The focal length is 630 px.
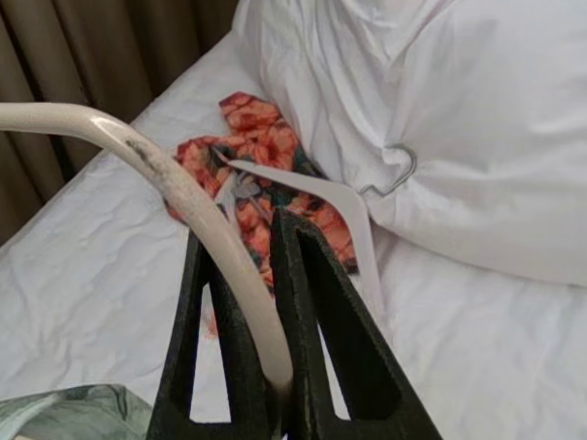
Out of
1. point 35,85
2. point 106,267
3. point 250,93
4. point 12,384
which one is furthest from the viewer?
point 35,85

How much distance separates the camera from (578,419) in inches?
30.77

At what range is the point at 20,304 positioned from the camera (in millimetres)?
933

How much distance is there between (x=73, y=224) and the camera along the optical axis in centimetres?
104.6

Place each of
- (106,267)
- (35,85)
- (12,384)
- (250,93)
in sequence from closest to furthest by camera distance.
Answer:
(12,384), (106,267), (250,93), (35,85)

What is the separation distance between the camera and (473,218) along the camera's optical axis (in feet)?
2.87

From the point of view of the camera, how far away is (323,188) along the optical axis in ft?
3.20

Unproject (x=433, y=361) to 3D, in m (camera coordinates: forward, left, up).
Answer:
(0.845, -0.180, -0.188)

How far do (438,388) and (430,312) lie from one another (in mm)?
117

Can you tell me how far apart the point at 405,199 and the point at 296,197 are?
17.5cm

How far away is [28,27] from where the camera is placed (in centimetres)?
157.4

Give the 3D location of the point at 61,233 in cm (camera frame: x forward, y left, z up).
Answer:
(103.2, 40.1, -2.2)

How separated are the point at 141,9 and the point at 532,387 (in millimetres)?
1608

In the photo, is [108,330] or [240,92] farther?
[240,92]

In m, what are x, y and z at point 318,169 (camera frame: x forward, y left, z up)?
(1.027, -0.035, 0.081)

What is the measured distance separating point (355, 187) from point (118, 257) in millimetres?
393

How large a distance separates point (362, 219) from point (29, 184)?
1.18m

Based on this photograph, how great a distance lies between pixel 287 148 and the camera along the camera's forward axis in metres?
1.06

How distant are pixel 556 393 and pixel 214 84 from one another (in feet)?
2.74

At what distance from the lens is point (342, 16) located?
0.95m

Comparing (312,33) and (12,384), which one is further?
(312,33)

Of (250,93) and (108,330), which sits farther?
(250,93)

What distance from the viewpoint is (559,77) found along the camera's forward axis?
804mm
